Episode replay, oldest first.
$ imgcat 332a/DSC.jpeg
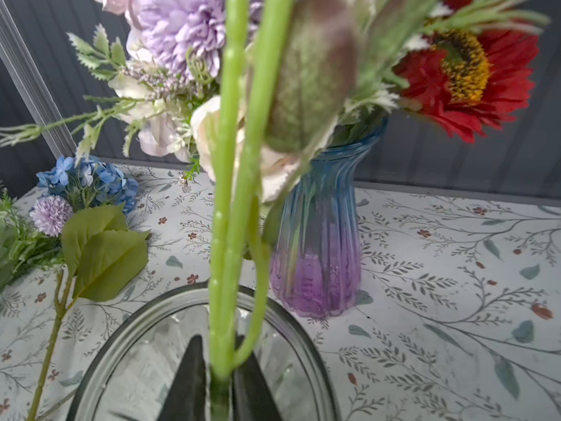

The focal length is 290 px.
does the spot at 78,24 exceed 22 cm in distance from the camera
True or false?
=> True
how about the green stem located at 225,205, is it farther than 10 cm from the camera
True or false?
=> False
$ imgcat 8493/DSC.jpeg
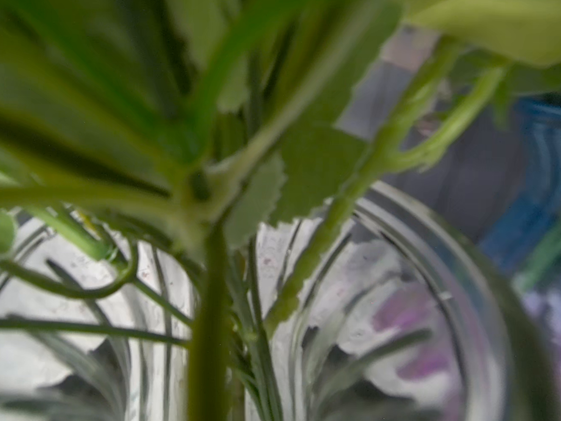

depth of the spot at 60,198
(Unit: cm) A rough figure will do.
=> Approx. 6 cm
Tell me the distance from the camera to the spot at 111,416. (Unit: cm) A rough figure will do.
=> Approx. 7 cm
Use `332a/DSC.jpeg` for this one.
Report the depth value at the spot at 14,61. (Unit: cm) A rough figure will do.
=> Approx. 52 cm
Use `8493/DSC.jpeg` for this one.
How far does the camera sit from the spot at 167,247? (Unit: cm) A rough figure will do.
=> Approx. 8 cm
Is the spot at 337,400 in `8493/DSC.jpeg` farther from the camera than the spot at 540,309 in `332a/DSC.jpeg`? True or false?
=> False
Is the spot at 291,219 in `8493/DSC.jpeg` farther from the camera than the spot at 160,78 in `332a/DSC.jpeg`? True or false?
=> False
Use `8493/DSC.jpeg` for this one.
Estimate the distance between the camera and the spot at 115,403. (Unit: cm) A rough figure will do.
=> Approx. 7 cm
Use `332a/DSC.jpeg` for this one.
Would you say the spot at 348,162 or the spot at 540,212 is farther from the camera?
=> The spot at 540,212
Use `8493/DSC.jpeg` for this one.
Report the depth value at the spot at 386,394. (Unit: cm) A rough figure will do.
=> Approx. 13 cm
